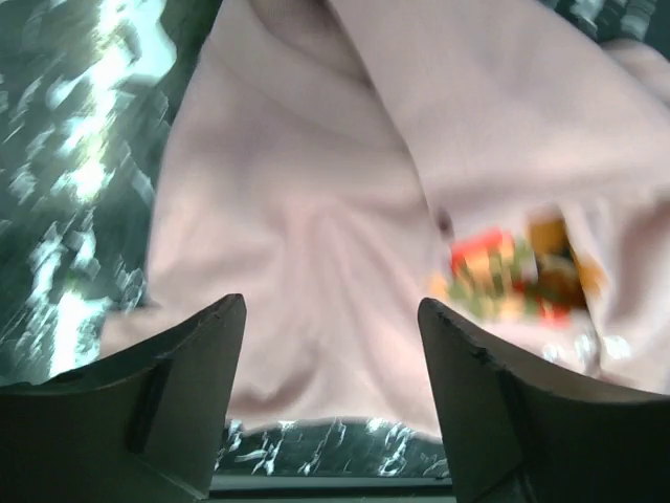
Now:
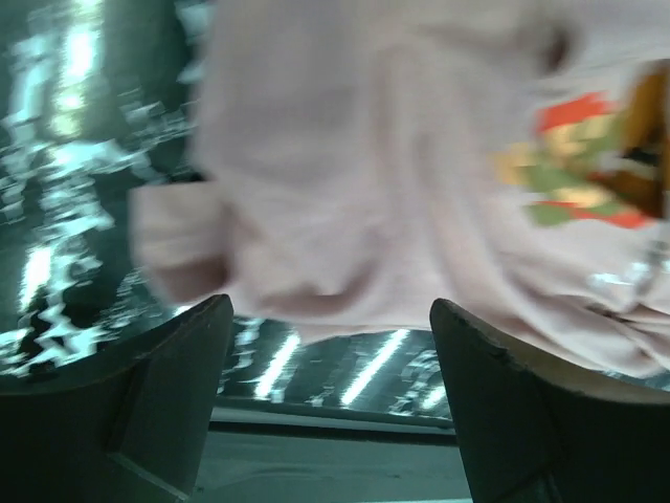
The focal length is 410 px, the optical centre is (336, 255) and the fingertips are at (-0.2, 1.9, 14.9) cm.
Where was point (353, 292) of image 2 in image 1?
[289, 393]
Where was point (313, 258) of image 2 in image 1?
[251, 368]
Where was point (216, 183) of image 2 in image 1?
[162, 310]
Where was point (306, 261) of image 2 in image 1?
[244, 370]
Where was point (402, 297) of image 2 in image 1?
[338, 392]
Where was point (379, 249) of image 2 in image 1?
[311, 361]
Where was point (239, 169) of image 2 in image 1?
[181, 299]
